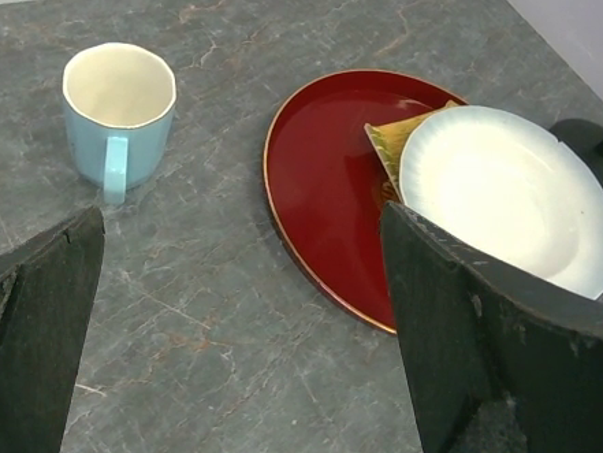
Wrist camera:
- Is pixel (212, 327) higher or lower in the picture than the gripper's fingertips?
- lower
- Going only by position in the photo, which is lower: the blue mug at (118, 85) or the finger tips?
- the finger tips
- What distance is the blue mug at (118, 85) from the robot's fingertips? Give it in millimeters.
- ~305 mm
